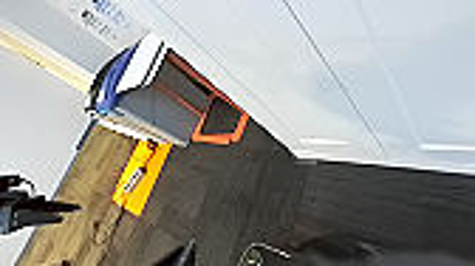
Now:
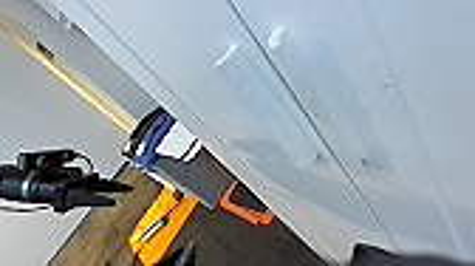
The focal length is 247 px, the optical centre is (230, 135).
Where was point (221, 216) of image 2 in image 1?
[196, 149]
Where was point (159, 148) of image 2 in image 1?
[120, 86]
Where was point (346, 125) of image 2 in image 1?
out of view
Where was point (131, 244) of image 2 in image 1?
[115, 200]
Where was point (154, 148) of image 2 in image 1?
[114, 87]
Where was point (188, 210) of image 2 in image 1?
[163, 155]
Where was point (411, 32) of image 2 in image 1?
out of view
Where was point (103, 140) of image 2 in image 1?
[60, 103]
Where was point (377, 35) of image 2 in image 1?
out of view
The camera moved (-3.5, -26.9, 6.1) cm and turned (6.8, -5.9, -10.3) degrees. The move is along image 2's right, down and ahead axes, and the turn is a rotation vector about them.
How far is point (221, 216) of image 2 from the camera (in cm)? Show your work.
In image 1: (196, 149)
Lens distortion: small
Corrected for the turn = (196, 149) rotated by (-6.8, 5.9, 10.3) degrees = (217, 174)
Shift in y = 174 - 216 = -42 px
Pixels from centre = 174 - 135 = 39 px
Depth = (focal length * move down - pixels from centre * move ahead) / shift = (247 * (-26.9) - 39 * 6.1) / (-42) = (-6644.3 - 237.9) / (-42) = -6882.2 / (-42) = 163.9 cm
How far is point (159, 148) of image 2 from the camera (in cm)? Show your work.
In image 1: (120, 86)
Lens distortion: small
Corrected for the turn = (120, 86) rotated by (-6.8, 5.9, 10.3) degrees = (158, 102)
Shift in y = 102 - 148 = -46 px
Pixels from centre = 102 - 135 = -33 px
Depth = (focal length * move down - pixels from centre * move ahead) / shift = (247 * (-26.9) - (-33) * 6.1) / (-46) = (-6644.3 - (-201.3)) / (-46) = -6443 / (-46) = 140.1 cm
